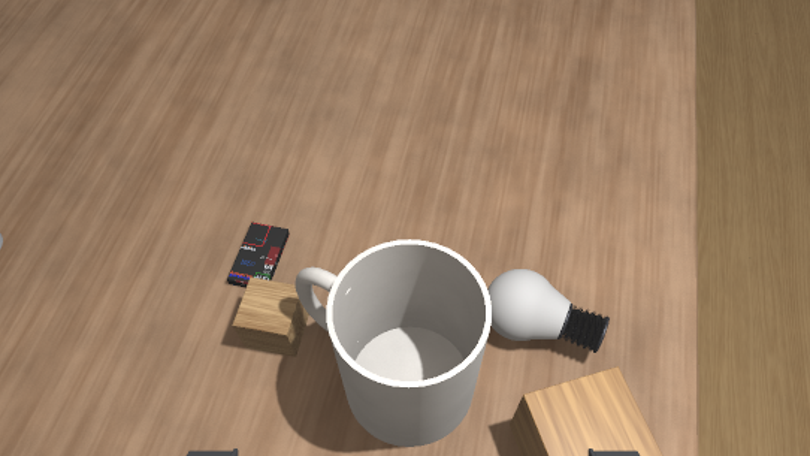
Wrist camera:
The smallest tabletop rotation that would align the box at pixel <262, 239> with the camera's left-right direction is 77 degrees.
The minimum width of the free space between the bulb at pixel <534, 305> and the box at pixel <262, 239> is 152 millimetres.
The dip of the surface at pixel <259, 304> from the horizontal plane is 0 degrees.
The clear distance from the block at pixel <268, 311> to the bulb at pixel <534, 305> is 119 millimetres.
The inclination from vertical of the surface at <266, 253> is 89 degrees.
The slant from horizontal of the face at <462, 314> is 90 degrees.
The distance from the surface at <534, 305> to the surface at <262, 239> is 202 millimetres.
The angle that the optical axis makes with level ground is 55 degrees.
